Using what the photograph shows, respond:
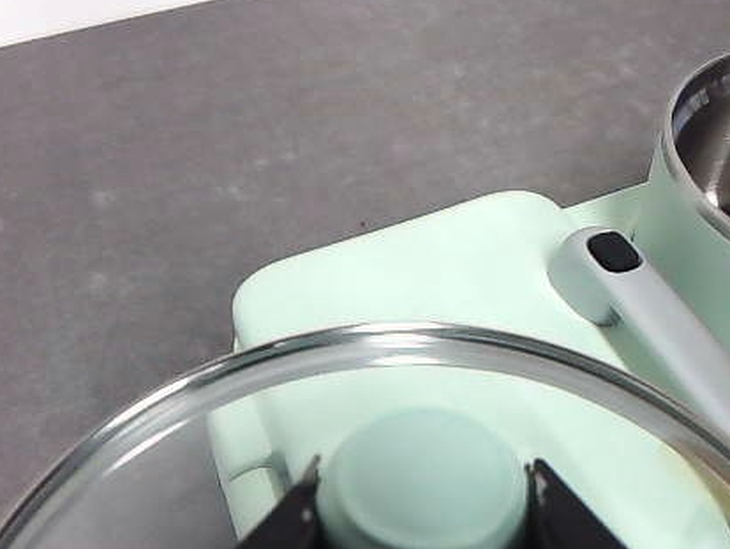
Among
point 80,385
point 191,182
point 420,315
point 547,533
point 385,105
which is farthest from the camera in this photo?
point 385,105

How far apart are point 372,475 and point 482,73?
0.53 meters

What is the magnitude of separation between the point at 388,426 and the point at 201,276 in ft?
1.25

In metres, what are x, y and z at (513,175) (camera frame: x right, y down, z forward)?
(0.098, -0.065, 0.525)

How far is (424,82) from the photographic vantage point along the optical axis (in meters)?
0.59

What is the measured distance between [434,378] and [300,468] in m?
0.04

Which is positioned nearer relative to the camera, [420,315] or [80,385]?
[420,315]

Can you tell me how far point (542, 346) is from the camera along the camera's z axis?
0.603ft

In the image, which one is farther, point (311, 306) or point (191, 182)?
point (191, 182)

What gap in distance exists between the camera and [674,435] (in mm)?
167

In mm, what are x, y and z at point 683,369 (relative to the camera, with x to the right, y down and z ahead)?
(113, 34, 277)

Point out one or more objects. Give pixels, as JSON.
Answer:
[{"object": "glass lid", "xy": [96, 530]}]

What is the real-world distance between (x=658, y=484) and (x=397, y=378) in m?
0.06

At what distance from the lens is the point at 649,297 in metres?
0.29

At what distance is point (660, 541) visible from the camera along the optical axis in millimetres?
161

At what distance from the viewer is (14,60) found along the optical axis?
62.3 centimetres

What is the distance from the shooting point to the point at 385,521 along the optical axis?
0.323 ft

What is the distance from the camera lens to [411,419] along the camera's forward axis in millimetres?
113
